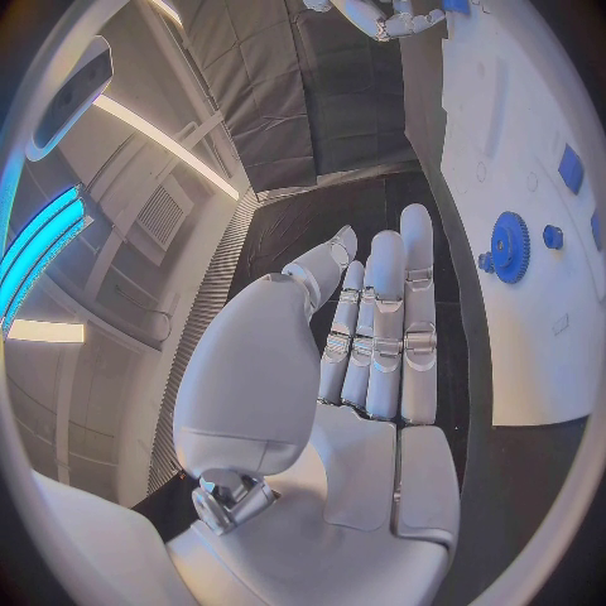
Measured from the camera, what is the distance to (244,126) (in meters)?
0.877

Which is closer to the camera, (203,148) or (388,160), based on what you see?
(388,160)

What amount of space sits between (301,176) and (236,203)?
2.776ft

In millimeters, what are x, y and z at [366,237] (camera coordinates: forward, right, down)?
(844, 315, -280)

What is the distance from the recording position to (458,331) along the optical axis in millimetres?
540

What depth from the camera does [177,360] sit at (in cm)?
104.8

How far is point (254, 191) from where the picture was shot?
50.62 inches

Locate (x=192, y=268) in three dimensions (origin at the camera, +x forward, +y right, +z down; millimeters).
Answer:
(1408, -1082, -276)

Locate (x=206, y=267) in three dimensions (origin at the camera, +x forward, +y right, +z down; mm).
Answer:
(1339, -874, -263)

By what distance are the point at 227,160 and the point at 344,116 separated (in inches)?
87.12

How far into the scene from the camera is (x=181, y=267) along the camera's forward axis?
145.2cm

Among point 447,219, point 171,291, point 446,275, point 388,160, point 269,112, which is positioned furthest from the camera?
point 171,291

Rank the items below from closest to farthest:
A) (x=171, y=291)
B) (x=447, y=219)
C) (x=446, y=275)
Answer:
(x=447, y=219) < (x=446, y=275) < (x=171, y=291)

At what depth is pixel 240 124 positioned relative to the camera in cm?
86.2

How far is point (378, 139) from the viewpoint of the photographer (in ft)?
2.924

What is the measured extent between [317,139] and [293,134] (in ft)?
0.544

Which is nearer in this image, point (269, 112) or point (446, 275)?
point (446, 275)

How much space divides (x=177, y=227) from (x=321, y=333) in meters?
1.799

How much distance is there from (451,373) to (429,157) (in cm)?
59.9

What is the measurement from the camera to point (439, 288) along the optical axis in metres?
0.627

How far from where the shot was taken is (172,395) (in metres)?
0.952

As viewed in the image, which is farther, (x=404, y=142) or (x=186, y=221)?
(x=186, y=221)

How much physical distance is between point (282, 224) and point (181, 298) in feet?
3.367
